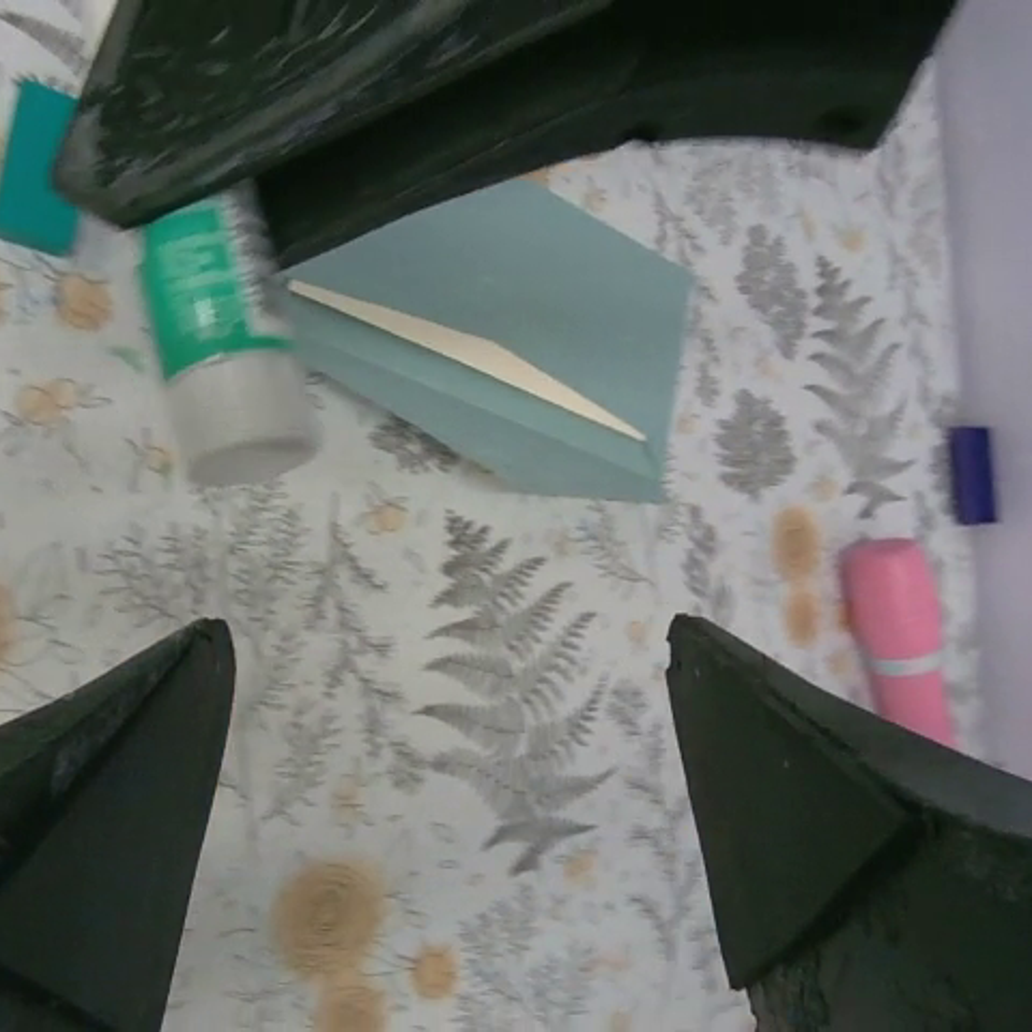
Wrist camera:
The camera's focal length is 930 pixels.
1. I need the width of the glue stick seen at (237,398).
~1.7 cm
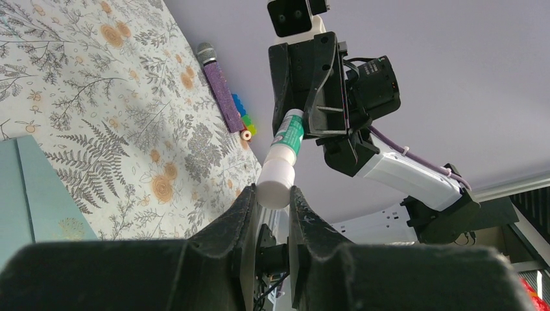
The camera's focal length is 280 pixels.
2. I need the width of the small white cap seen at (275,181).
~1.7 cm
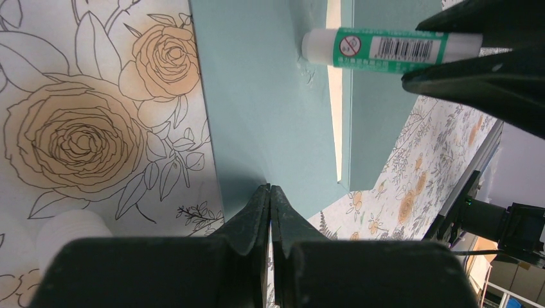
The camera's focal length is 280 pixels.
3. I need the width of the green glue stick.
~1.8 cm
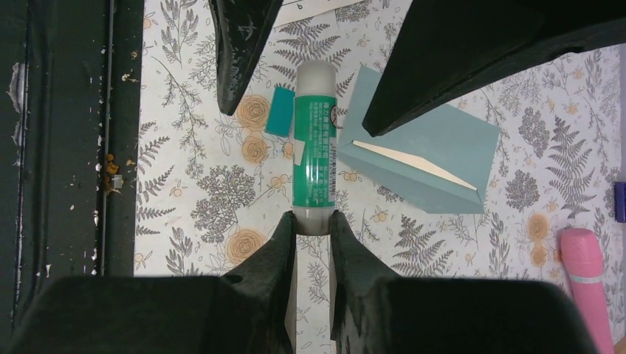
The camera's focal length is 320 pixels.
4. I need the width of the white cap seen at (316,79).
~1.7 cm
